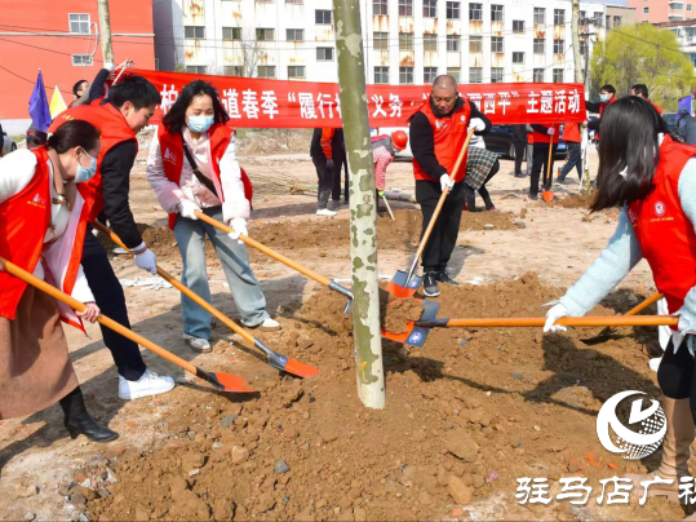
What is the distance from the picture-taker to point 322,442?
3.33m

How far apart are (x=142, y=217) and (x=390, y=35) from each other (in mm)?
38944

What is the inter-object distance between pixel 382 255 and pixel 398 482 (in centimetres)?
472

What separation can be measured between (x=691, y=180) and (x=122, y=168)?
2.89m

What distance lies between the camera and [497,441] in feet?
11.1

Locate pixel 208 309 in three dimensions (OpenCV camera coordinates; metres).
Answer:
(-0.89, 0.31, 4.27)

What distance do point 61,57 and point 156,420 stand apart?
38.9m

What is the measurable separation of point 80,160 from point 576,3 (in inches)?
495

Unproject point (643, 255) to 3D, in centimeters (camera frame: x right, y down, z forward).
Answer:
(125, -2, 282)

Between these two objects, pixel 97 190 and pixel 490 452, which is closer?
pixel 490 452

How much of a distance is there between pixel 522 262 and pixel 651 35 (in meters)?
58.1

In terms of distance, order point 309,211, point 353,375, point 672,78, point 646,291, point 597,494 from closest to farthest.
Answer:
point 597,494 < point 353,375 < point 646,291 < point 309,211 < point 672,78

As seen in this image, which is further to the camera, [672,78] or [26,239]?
[672,78]

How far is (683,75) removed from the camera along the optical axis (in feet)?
181

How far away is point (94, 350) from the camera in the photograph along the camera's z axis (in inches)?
189

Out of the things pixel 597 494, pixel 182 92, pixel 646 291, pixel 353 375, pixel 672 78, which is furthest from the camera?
pixel 672 78

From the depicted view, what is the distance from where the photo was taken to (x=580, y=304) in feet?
9.93

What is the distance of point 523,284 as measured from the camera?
594 centimetres

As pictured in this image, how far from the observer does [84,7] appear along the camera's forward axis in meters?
37.7

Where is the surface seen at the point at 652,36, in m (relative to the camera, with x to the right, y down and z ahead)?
(25.76, -18.93, 56.34)

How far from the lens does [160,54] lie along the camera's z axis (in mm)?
43249

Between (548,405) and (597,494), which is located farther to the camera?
(548,405)

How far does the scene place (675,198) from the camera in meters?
2.47
